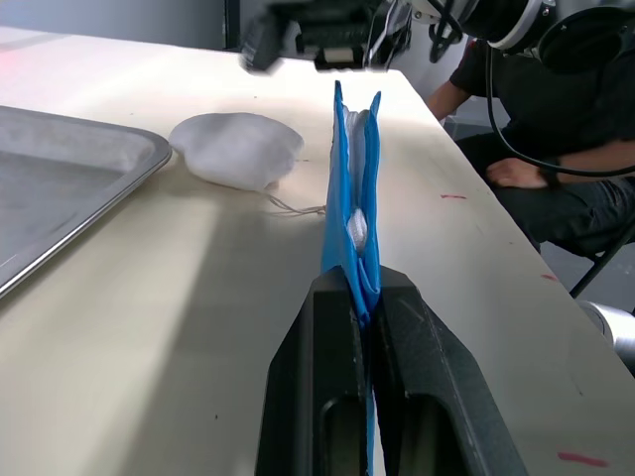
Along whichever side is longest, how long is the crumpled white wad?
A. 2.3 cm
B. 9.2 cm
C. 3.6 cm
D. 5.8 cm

B. 9.2 cm

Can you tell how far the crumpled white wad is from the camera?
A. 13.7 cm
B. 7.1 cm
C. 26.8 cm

C. 26.8 cm

